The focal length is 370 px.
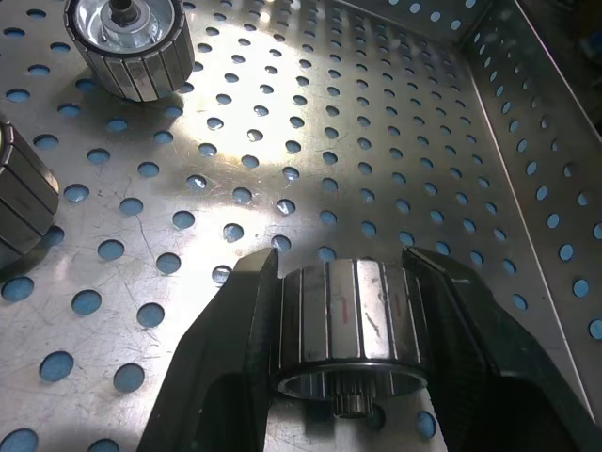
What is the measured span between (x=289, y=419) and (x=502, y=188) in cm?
16.1

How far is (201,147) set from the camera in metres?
0.144

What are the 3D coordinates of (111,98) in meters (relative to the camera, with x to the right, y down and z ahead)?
(-0.076, -0.052, 0.145)

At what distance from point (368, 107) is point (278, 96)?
0.160 feet

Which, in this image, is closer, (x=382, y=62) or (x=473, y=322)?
(x=473, y=322)

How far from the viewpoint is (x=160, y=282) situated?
0.112 m

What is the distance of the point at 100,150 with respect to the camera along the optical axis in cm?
13.1

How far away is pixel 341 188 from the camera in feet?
0.509

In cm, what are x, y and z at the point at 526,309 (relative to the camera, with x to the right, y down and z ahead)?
(9.3, 3.4, 15.2)

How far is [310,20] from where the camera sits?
219mm

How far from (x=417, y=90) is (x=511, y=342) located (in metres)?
0.186

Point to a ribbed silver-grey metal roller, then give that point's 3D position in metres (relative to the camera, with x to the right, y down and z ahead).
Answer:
(350, 321), at (0.009, 0.019, 0.074)

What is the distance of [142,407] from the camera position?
0.304ft

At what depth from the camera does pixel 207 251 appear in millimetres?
122

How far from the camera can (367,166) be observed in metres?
0.169

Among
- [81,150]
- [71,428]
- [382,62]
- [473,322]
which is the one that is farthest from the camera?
[382,62]

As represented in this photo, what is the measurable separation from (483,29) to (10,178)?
0.879ft

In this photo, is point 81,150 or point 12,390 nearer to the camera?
point 12,390
